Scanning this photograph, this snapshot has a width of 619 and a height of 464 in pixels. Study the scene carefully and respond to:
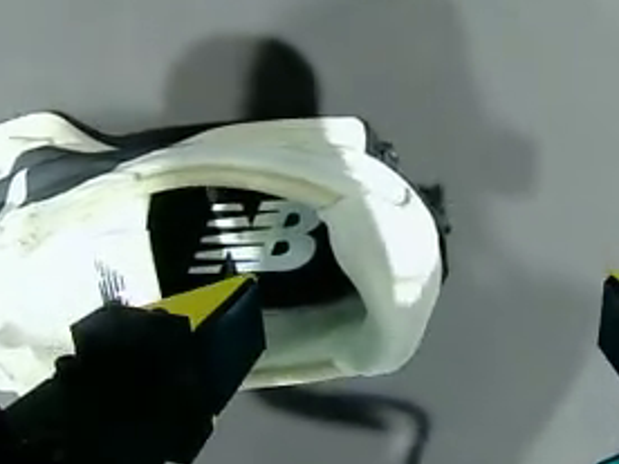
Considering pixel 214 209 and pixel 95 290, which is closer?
pixel 95 290

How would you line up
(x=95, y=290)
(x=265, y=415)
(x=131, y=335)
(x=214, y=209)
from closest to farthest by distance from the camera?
(x=131, y=335) → (x=95, y=290) → (x=214, y=209) → (x=265, y=415)

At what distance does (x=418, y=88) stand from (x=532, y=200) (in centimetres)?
8.5

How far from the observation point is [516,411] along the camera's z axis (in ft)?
0.866

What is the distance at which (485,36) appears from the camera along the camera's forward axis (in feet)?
0.672

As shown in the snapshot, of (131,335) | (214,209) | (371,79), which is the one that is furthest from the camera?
(371,79)

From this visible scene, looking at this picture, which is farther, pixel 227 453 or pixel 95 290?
pixel 227 453

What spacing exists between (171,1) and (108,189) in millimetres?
115

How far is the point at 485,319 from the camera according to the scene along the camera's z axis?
245mm

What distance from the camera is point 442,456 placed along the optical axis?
27.1cm

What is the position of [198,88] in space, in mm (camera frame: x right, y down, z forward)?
(-54, -64, 213)

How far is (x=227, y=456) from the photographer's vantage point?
0.270m

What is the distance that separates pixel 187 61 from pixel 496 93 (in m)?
0.152

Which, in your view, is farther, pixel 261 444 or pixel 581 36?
pixel 261 444

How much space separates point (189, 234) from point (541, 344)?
0.657 ft

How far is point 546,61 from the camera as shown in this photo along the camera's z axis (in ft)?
0.681

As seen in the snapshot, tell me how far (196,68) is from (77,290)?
4.68 inches

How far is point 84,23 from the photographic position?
0.671ft

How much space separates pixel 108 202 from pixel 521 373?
0.773ft

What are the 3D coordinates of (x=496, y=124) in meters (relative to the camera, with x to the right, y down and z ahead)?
(0.092, -0.052, 0.217)

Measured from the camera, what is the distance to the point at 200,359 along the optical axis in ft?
0.292

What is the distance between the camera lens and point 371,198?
132 mm

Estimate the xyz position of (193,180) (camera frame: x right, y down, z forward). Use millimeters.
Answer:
(-35, -14, 141)
